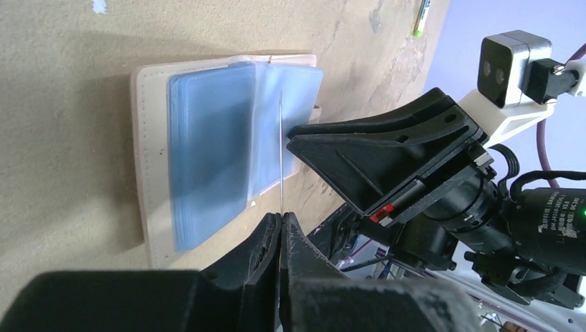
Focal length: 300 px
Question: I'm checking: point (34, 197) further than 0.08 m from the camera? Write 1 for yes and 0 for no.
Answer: 1

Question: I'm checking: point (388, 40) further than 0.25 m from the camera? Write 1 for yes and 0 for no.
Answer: 1

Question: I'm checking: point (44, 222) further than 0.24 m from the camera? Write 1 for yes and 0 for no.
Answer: 0

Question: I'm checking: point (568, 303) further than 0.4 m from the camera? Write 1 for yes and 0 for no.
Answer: 0

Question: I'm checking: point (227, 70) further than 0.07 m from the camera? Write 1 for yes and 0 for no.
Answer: 1

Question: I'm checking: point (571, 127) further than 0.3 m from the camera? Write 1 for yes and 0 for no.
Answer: 1

